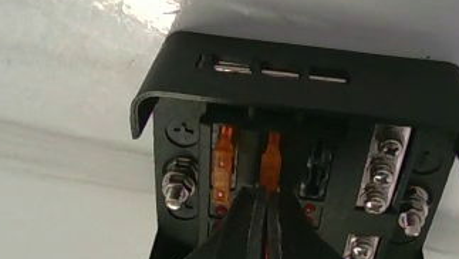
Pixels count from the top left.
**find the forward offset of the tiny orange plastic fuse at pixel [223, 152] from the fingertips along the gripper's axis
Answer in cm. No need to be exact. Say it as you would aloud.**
one centimetre

